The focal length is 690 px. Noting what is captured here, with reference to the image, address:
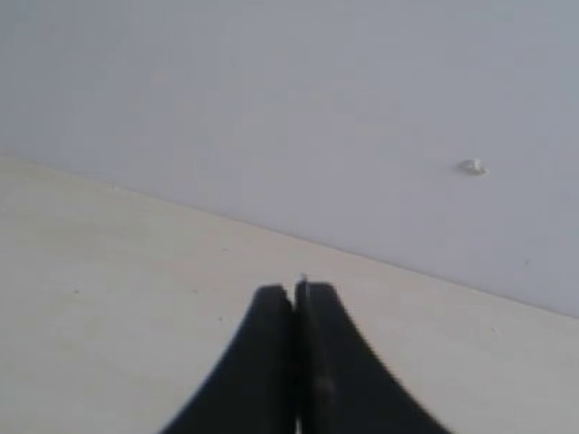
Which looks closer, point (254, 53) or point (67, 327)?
point (67, 327)

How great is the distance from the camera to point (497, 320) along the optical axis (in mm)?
665

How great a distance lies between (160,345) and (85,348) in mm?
52

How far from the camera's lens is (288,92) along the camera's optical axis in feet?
1.975

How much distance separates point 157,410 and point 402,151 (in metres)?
0.305

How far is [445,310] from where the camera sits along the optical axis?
0.656 metres

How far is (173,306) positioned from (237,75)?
0.204 meters

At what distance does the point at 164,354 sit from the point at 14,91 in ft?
1.027

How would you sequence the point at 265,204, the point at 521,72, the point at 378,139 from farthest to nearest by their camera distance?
1. the point at 265,204
2. the point at 378,139
3. the point at 521,72

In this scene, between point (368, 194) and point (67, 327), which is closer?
point (67, 327)

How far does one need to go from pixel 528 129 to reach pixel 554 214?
0.291ft

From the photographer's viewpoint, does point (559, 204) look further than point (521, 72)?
Yes

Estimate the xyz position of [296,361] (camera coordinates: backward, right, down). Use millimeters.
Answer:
(-97, 1, 19)

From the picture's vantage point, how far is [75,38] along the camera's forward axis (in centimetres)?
60.8

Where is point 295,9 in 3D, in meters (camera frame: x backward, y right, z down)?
(-0.559, 0.005, -0.171)

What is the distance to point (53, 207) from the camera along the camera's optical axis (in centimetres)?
63.9

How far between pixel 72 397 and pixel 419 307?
1.070 feet

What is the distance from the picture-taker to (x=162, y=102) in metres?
0.628

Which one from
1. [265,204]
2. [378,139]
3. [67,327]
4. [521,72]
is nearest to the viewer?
[67,327]

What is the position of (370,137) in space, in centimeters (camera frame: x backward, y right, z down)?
(-61.3, 7.2, -7.0)

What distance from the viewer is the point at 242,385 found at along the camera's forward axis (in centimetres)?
8.6

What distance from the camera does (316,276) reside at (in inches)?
25.49

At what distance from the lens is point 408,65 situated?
0.570m
